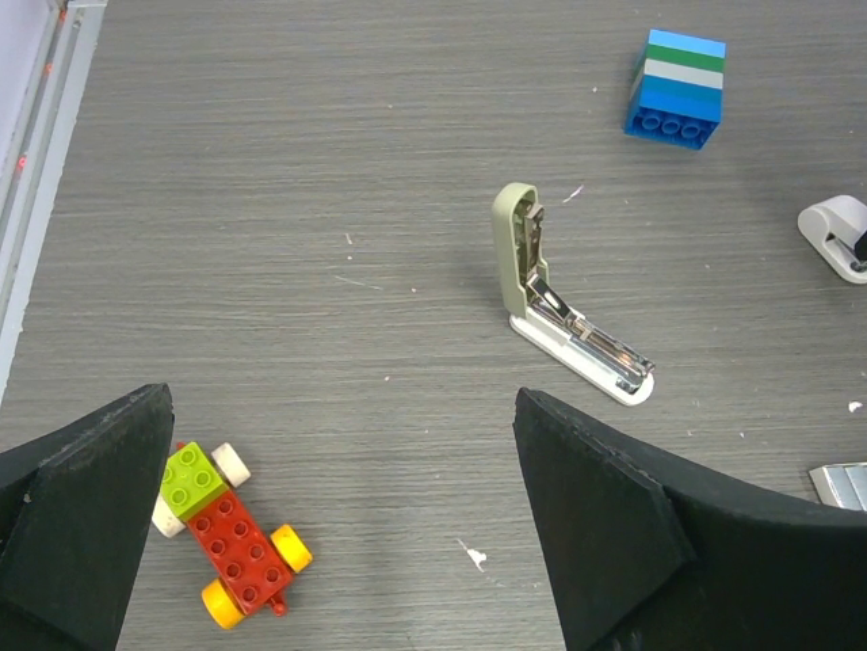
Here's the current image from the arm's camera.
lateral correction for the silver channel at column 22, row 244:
left
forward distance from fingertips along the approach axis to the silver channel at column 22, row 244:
0.275 m
